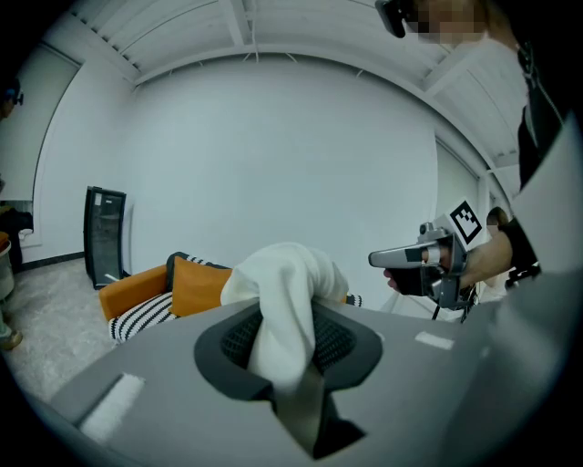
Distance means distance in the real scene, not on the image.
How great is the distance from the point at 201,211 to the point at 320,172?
3.172 feet

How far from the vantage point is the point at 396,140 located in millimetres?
845

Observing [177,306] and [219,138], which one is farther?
[219,138]

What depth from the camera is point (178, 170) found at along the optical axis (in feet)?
3.16

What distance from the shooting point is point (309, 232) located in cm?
98.3

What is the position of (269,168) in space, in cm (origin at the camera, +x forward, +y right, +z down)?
(96.1, -16.3, -47.6)

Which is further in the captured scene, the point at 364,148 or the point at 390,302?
the point at 390,302

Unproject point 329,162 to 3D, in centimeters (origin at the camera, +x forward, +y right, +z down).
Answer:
(93.5, 28.2, -51.4)

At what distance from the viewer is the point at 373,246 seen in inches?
38.57

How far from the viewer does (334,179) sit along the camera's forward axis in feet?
3.10

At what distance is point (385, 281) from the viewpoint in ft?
3.29

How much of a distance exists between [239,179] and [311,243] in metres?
0.73

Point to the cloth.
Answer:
(291, 275)

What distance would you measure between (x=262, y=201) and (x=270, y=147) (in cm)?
42.7

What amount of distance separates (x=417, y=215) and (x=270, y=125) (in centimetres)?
145.2

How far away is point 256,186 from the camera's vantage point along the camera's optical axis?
97.2 centimetres

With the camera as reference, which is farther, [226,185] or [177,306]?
[226,185]

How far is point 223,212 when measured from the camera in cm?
98.6
